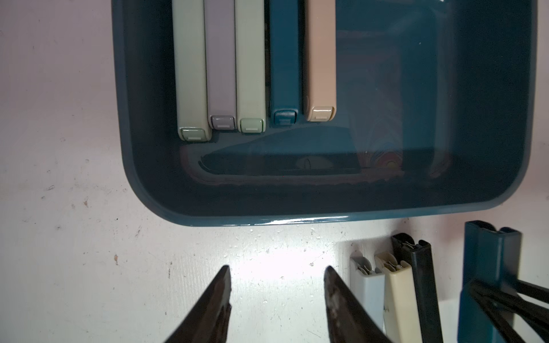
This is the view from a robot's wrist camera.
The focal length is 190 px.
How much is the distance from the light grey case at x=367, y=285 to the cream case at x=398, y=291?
0.040 meters
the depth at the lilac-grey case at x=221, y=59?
0.181 meters
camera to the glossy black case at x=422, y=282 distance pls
0.213 meters
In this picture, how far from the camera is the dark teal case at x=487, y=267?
0.186 meters
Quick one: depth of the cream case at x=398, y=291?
0.209 meters
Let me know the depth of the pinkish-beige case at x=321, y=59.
0.188 meters
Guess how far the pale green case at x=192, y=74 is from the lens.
0.179 meters
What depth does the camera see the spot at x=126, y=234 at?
0.202 meters
